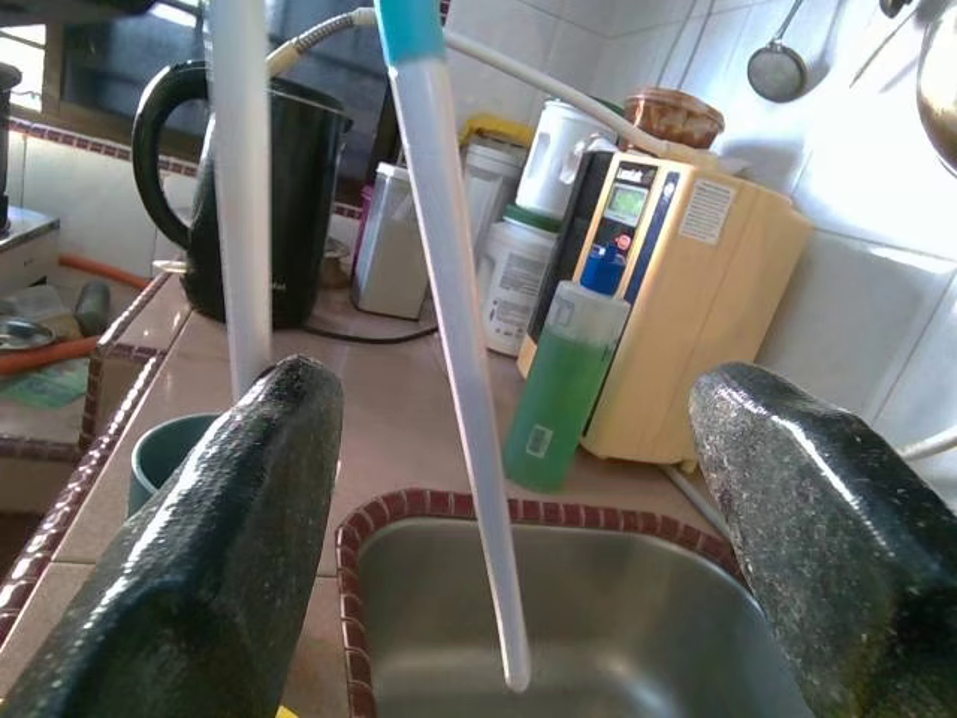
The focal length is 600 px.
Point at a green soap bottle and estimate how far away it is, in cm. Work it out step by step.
Location: (583, 328)
Endpoints: (525, 487), (596, 291)
Size in the image = sqrt((596 - 525)^2 + (487 - 291)^2) = 208 px
Actual size ≈ 17.2 cm
Depth = focal length * actual size / size in the image = 600 * 17.2 / 208 = 49.6 cm
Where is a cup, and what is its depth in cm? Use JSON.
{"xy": [160, 449], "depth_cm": 26.0}
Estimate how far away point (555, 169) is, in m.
0.788
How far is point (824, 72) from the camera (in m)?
0.608
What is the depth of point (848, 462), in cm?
6.7
